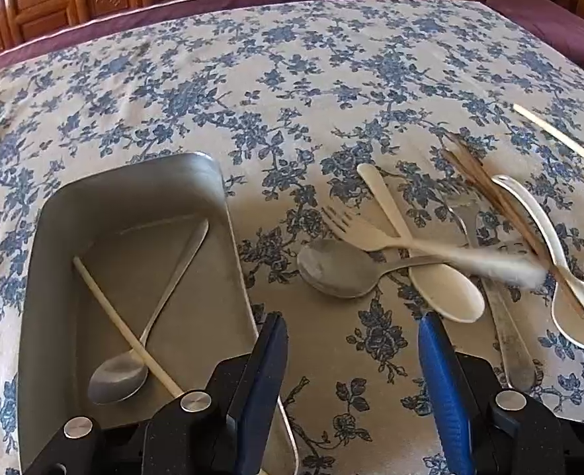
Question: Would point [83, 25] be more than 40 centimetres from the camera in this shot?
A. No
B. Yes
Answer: B

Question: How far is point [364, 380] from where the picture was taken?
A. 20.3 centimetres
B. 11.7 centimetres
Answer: A

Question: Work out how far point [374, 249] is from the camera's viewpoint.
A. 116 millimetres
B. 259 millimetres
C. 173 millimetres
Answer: B

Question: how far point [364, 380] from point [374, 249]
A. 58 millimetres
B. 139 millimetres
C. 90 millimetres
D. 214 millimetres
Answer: C

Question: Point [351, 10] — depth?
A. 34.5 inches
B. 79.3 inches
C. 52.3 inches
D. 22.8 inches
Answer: D

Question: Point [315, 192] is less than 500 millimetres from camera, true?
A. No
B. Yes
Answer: B

